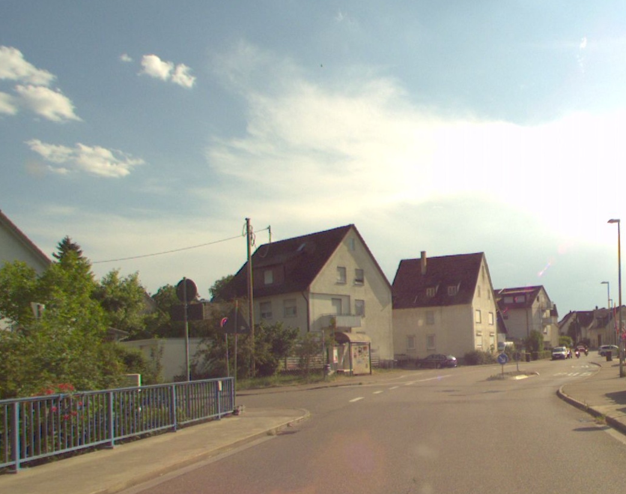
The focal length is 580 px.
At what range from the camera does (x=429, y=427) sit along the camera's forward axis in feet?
35.5

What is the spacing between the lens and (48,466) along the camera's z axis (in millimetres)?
9397

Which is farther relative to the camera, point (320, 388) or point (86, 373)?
point (320, 388)

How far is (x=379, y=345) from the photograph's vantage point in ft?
166

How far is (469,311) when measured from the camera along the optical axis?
60.7m

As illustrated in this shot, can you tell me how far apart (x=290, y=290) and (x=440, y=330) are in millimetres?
21911

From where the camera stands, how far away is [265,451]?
31.7ft

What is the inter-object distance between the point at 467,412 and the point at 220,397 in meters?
6.13

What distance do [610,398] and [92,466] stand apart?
11502mm

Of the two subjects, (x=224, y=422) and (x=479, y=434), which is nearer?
(x=479, y=434)

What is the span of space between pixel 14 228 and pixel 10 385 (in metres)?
27.7

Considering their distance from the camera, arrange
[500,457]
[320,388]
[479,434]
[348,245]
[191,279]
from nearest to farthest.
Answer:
[500,457] → [479,434] → [191,279] → [320,388] → [348,245]

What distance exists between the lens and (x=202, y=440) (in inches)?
435

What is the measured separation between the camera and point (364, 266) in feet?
166

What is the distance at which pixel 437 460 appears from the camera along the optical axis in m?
7.32

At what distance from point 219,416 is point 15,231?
28.0m

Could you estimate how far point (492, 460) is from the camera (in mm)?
7079

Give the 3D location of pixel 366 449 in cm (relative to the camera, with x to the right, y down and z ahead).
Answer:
(81, 306, 882)

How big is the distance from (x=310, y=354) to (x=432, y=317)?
3338 centimetres

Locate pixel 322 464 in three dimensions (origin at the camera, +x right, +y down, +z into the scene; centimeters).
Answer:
(12, 290, 789)

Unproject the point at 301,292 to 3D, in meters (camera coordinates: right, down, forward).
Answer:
(-0.57, 3.47, 47.26)

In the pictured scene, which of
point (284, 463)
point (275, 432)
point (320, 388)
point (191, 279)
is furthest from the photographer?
point (320, 388)

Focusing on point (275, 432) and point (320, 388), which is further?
point (320, 388)
